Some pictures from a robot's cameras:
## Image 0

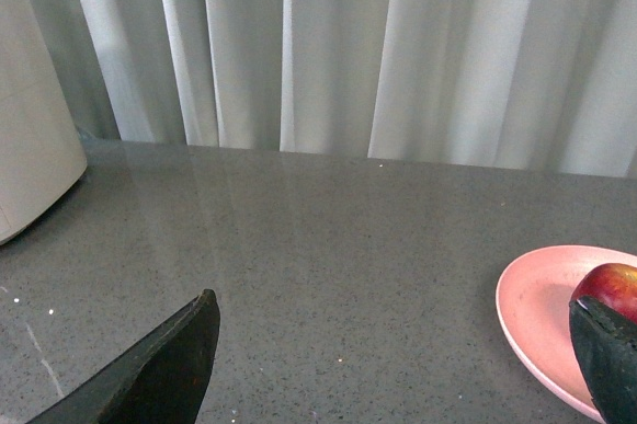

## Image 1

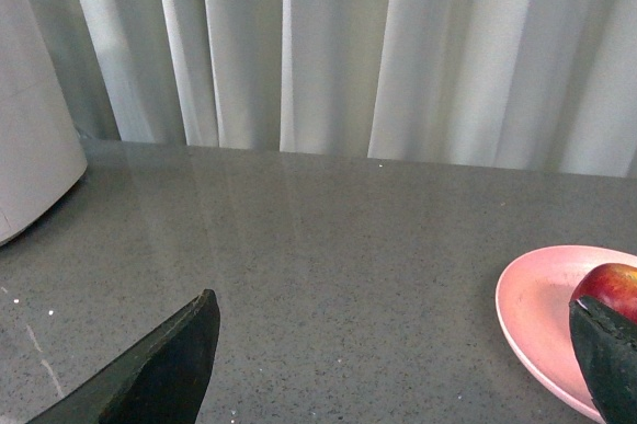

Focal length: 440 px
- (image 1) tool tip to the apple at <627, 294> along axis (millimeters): 201
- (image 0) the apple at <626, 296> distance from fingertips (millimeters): 340
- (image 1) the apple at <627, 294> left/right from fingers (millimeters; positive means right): 221
